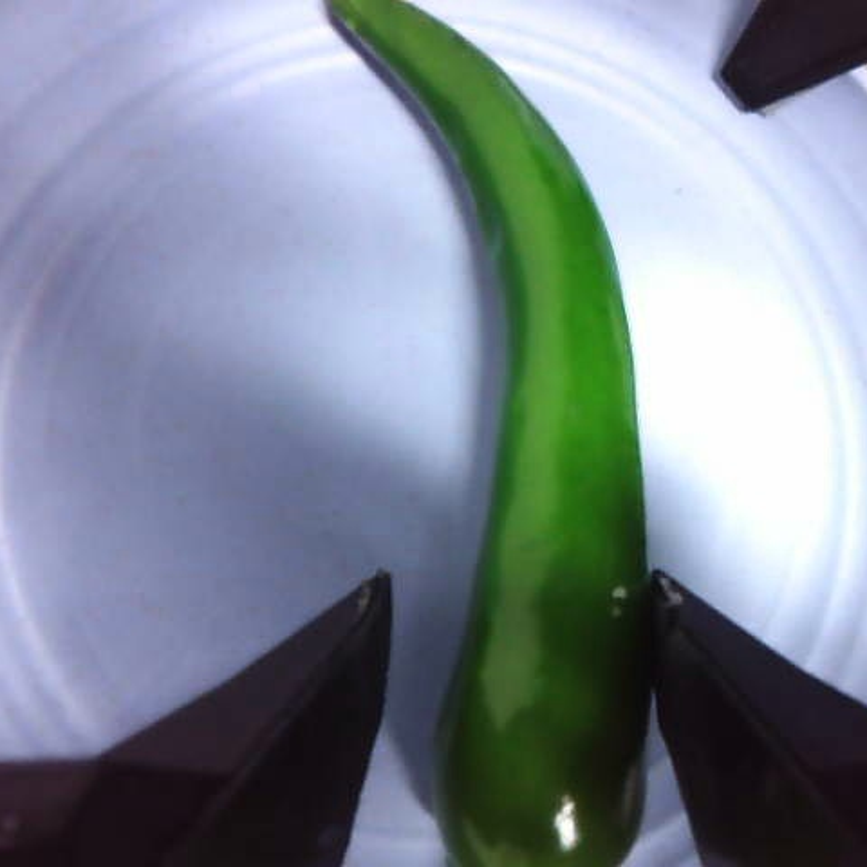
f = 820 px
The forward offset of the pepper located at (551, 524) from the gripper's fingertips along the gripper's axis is 0.5 centimeters.
